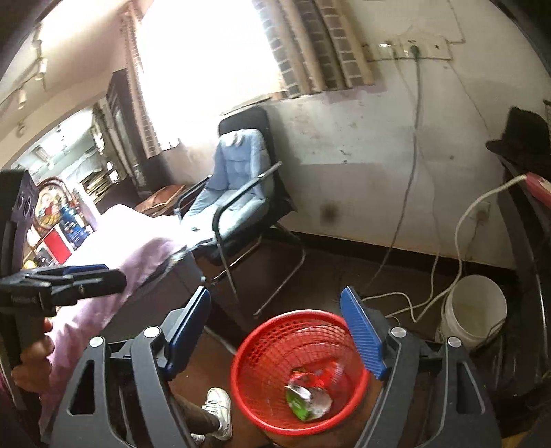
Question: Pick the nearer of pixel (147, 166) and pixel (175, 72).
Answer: pixel (175, 72)

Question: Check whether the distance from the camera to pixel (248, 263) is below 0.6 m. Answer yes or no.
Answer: no

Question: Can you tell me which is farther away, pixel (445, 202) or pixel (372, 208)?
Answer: pixel (372, 208)

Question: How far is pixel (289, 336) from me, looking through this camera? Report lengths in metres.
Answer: 0.351

